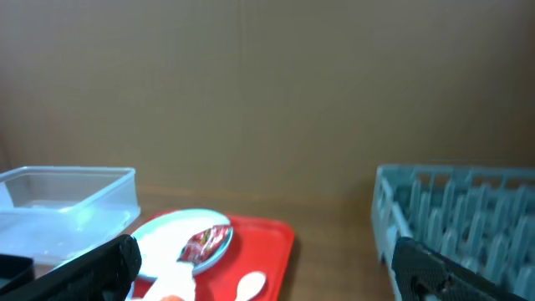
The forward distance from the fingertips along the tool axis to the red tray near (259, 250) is 27.3 cm.
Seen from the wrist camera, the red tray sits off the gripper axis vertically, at 27.3 cm down.
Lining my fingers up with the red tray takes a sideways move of 1.0 cm to the left.
